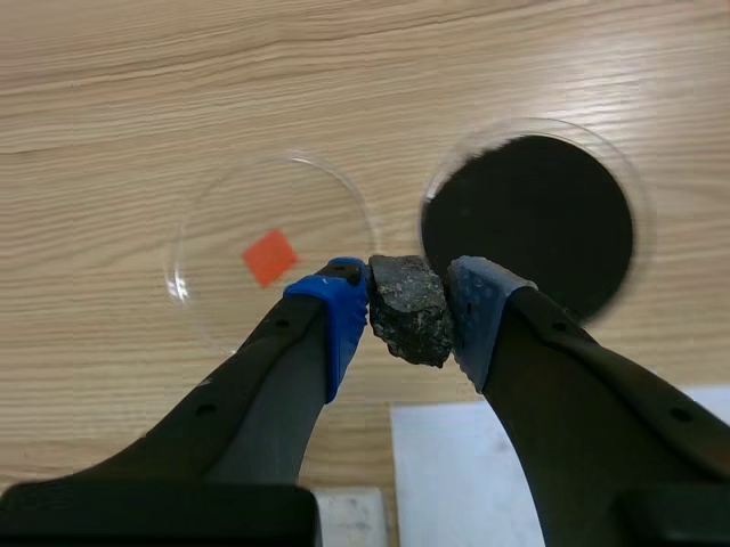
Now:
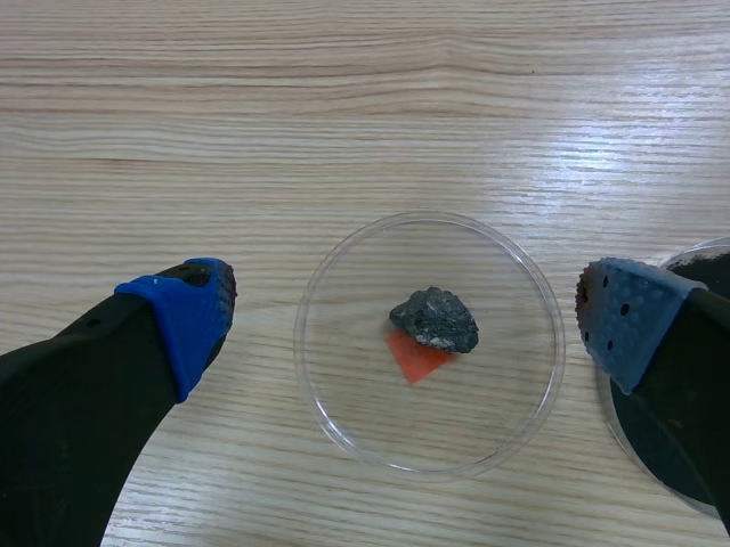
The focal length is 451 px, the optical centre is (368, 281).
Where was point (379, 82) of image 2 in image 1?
[230, 61]
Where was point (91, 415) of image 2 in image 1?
on the gripper
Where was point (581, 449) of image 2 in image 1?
hidden
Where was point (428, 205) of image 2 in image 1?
[276, 146]
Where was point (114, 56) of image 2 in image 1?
[14, 70]
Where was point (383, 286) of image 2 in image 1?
[248, 213]
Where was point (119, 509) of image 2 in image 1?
hidden
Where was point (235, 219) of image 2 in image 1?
[126, 182]
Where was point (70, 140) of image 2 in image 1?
out of view
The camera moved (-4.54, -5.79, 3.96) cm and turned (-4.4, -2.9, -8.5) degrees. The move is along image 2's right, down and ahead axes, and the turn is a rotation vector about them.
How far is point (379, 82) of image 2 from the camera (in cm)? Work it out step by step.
Same point in image 1: (230, 61)
Lens distortion: small
Without the rotation = (230, 61) rotated by (4.4, 2.9, 8.5) degrees = (287, 2)
Parallax in x = 287 - 379 = -92 px
Pixels from centre = 287 - 368 = -81 px
Depth = (focal length * move right - pixels from centre * move ahead) / parallax = (451 * (-4.54) - (-81) * 3.96) / (-92) = (-2047.54 - (-320.76)) / (-92) = -1726.78 / (-92) = 18.8 cm
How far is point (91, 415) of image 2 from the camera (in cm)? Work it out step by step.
Same point in image 1: it moves with the camera, so can't triangulate
Estimated depth ~ 7.1 cm
